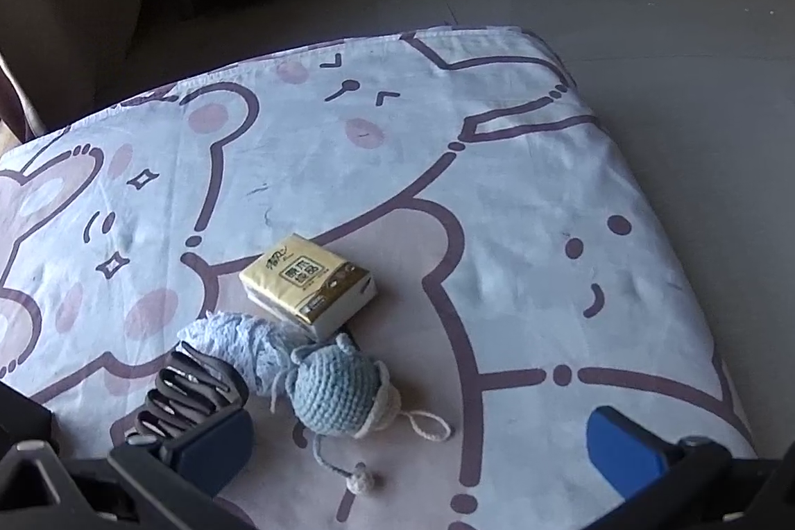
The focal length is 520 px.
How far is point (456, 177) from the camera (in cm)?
39.4
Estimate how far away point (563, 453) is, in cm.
27.5
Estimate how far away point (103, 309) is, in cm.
35.3
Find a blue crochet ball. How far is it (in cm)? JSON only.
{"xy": [338, 383], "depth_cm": 25.6}
